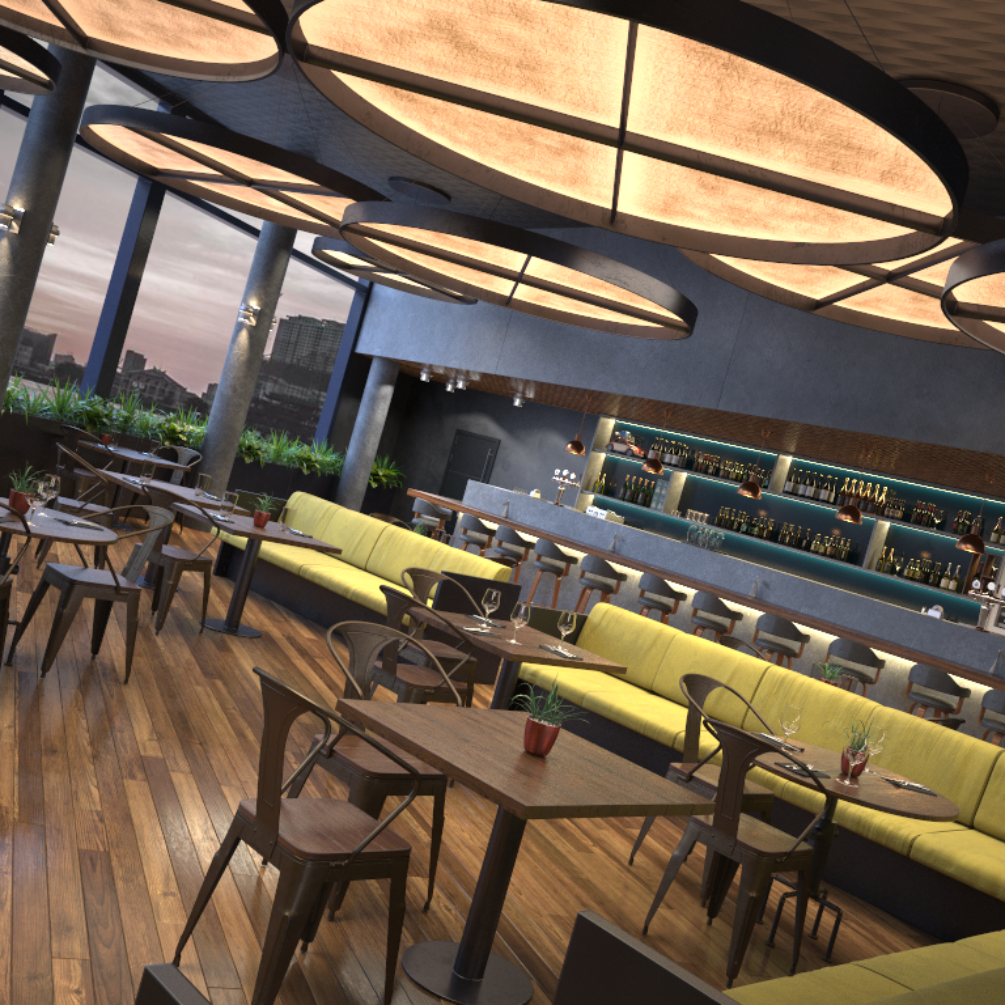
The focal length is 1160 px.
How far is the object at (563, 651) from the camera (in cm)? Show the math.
Edge pixels: (542, 644), (578, 659)
Actual span ≈ 20.5 cm
Span in pixels = √((578 − 542)² + (659 − 644)²) = 39 px
Depth = focal length × actual span / span in pixels = 1160 × 20.5 / 39 = 609.7 cm
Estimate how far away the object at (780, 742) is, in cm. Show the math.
Edge pixels: (749, 732), (803, 751)
Actual span ≈ 26.0 cm
Span in pixels = √((803 − 749)² + (751 − 732)²) = 57 px
Depth = focal length × actual span / span in pixels = 1160 × 26.0 / 57 = 529.1 cm
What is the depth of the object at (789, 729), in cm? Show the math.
Edge pixels: (789, 704), (792, 752)
Actual span ≈ 21.1 cm
Span in pixels = √((792 − 789)² + (752 − 704)²) = 48 px
Depth = focal length × actual span / span in pixels = 1160 × 21.1 / 48 = 509.9 cm
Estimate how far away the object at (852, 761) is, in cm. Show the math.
Edge pixels: (864, 741), (844, 783)
Actual span ≈ 19.2 cm
Span in pixels = √((864 − 844)² + (783 − 741)²) = 47 px
Depth = focal length × actual span / span in pixels = 1160 × 19.2 / 47 = 473.9 cm
